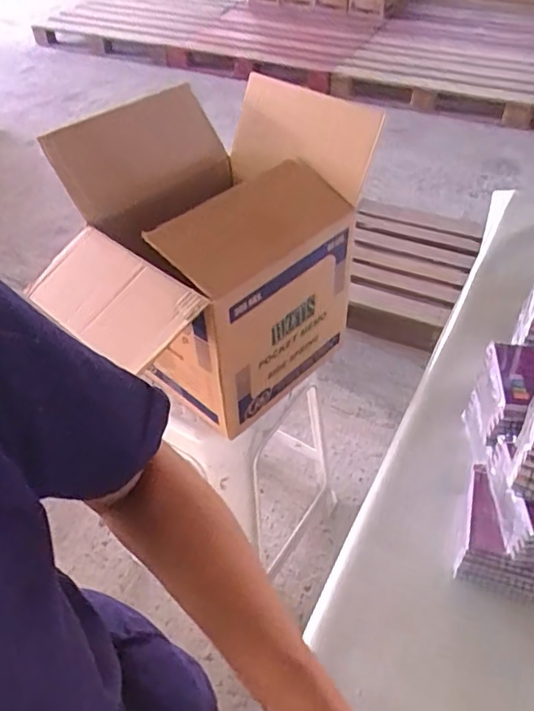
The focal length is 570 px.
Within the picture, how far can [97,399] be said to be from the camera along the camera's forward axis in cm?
31.6

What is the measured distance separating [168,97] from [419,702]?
2.677 ft

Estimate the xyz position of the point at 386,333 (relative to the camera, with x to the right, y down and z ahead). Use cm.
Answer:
(35.6, -6.4, 170.0)

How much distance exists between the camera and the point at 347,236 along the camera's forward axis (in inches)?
32.88

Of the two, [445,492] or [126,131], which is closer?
[445,492]

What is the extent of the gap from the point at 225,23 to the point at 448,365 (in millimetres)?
2209

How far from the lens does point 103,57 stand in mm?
2450

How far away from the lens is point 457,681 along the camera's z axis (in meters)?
0.452

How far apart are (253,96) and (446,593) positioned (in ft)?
2.481

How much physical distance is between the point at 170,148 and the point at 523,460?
0.696m

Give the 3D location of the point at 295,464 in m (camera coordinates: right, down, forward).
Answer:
(0.072, 0.280, 1.457)

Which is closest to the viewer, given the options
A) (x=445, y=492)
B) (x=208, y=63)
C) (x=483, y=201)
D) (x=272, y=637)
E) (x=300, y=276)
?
(x=272, y=637)

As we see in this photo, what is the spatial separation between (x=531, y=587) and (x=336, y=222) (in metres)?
0.549

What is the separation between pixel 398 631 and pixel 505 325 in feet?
1.367

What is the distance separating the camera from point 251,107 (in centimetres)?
92.0

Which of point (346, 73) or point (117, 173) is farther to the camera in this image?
point (346, 73)

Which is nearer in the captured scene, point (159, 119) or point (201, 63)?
point (159, 119)

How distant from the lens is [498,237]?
0.812 meters

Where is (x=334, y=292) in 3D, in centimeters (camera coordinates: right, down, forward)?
(10.4, -9.8, 88.5)

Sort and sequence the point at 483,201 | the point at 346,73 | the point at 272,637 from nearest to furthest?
the point at 272,637, the point at 483,201, the point at 346,73

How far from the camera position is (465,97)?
206.0cm

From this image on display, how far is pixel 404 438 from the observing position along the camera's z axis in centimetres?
58.8

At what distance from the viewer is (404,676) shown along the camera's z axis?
454 millimetres
